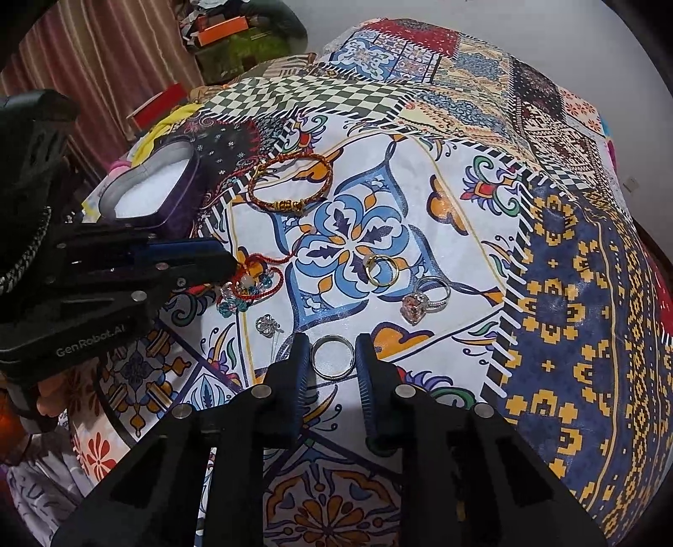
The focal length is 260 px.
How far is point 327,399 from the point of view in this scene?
11.4 centimetres

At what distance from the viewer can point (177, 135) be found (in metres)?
0.23

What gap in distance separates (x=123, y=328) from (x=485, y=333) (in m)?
0.16

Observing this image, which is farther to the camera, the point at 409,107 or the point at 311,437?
the point at 409,107

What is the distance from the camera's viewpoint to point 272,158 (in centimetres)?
20.1

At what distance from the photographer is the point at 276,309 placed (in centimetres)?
13.9

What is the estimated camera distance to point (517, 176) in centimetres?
14.0

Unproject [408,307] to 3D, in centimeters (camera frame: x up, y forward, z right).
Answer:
(-1.5, 13.3, 4.2)

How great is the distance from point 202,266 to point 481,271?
0.514 ft

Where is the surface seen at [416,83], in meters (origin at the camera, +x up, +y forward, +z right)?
(0.341, 0.343, 0.156)

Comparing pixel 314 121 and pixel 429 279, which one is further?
pixel 314 121

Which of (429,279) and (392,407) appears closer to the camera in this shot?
(392,407)

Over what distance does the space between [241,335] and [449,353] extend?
0.11 meters

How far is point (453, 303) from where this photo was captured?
127 millimetres

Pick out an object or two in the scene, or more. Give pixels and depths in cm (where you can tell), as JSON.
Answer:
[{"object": "charm", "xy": [247, 282], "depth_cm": 14.9}, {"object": "tin", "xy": [151, 189], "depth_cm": 17.5}, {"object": "bangle", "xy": [290, 181]}, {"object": "gold ring", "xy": [381, 270]}, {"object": "silver ring", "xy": [332, 357]}]

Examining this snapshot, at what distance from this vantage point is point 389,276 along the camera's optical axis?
0.14m

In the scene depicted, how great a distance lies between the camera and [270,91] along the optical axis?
24.8 cm

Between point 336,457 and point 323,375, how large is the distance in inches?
1.65
